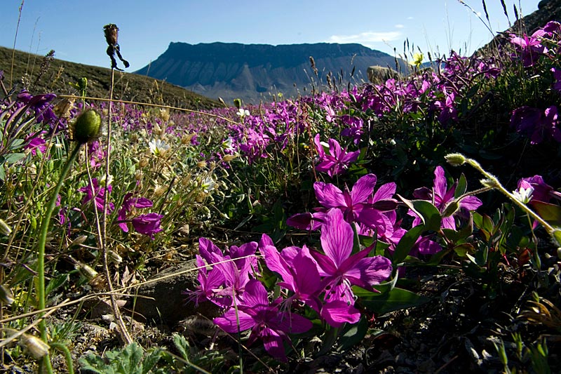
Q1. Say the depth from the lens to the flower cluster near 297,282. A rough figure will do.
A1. 25 cm

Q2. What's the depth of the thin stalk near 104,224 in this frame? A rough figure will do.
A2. 29 cm

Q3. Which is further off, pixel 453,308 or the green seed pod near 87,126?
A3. pixel 453,308

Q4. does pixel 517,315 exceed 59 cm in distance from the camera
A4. no

